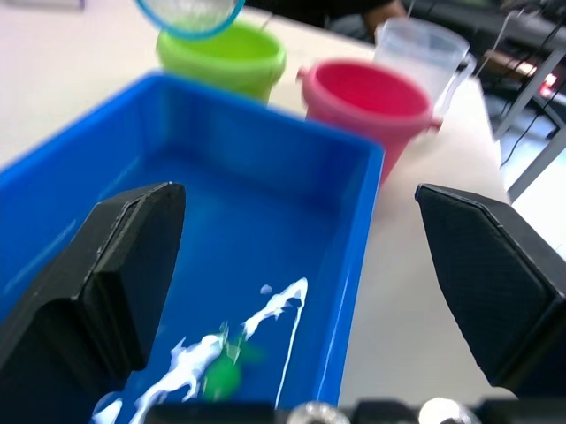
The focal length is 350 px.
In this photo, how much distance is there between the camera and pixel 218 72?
0.958ft

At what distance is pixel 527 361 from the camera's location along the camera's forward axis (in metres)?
0.063

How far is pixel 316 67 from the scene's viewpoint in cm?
32.0

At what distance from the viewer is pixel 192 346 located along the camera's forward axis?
0.629ft

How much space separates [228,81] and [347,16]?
2.424ft

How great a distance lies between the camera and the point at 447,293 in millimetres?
88

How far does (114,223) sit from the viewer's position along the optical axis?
0.066m

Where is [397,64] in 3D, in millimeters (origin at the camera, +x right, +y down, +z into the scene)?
(125, -159, 377)

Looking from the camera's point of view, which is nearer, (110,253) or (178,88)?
(110,253)

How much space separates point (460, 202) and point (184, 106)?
0.834 feet

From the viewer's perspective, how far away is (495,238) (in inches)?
2.63

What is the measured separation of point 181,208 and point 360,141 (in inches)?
7.87

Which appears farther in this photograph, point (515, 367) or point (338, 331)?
point (338, 331)

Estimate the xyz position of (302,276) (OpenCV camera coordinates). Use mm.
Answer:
(13, 46, 241)

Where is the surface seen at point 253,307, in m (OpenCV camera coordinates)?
(-0.018, 0.061, 0.217)

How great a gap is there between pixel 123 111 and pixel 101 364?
0.229m

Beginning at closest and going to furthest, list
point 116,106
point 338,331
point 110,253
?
point 110,253
point 338,331
point 116,106

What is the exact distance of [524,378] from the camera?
0.211ft

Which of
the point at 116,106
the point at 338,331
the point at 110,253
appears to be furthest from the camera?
the point at 116,106

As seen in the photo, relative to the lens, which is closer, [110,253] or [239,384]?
[110,253]

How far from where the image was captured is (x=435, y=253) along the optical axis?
0.092 metres

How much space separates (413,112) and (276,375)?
0.276 metres

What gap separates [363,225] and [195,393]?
129 millimetres
